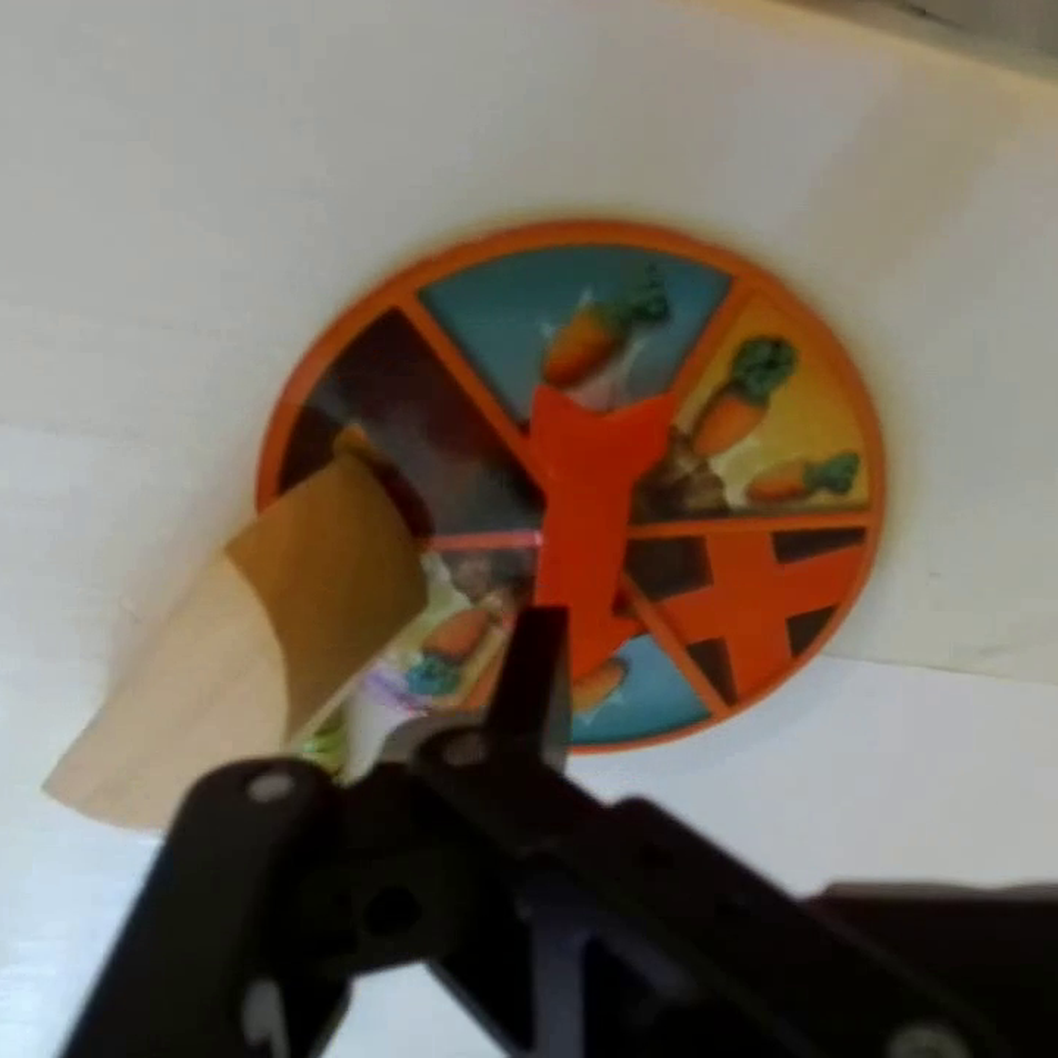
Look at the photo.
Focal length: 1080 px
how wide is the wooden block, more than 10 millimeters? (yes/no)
Yes.
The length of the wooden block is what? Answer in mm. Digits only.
63
